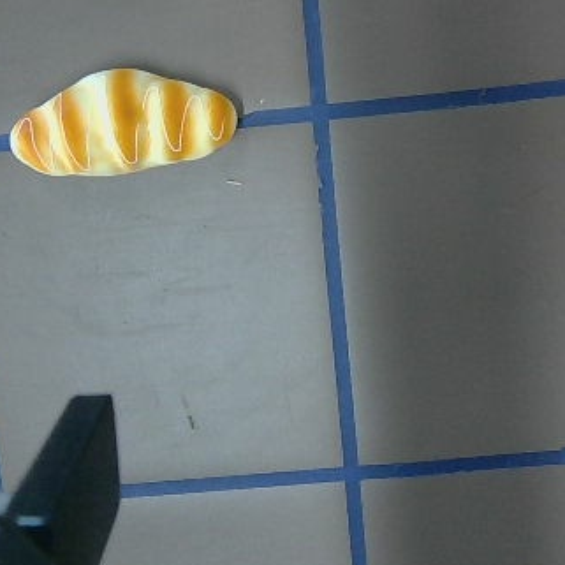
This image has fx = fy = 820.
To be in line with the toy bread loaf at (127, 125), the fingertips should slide 12.3 cm to the left.
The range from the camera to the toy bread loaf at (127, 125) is 48.1 cm.
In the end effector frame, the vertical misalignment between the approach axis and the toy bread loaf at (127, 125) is 1.9 cm up.
